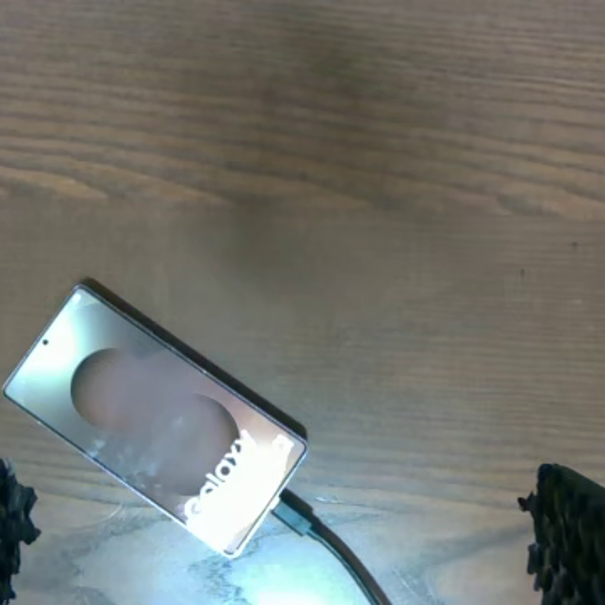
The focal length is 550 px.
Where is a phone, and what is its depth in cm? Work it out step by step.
Position in the image: (157, 414)
Endpoints: (42, 333), (276, 501)
Span in the image = √((276 - 42)² + (501 - 333)²) = 288 px
Actual span ≈ 16.3 cm
Distance from the camera = focal length · actual span / span in the image = 550 · 16.3 / 288 = 31.1 cm
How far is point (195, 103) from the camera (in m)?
0.340
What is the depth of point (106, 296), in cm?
32.4
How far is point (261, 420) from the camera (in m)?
0.309
